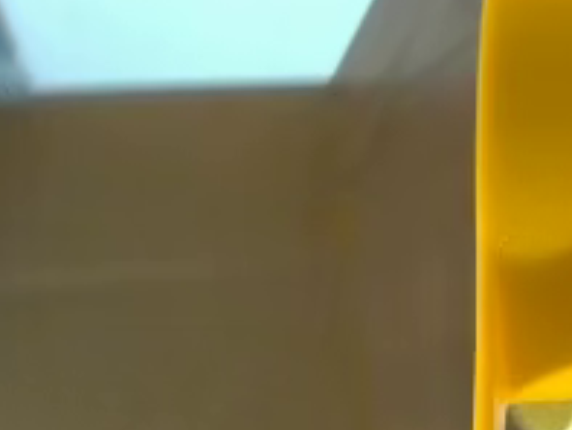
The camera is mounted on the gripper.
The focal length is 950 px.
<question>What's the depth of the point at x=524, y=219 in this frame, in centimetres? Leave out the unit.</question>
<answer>10</answer>
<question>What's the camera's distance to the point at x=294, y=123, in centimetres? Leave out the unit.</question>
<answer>121</answer>
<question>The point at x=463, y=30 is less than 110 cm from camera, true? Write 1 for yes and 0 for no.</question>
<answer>1</answer>
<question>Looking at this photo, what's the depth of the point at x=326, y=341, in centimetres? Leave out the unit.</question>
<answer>117</answer>
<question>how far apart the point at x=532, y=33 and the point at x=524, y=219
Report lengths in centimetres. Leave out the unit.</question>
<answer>2</answer>
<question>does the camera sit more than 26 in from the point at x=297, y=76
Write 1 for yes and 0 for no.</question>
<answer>1</answer>
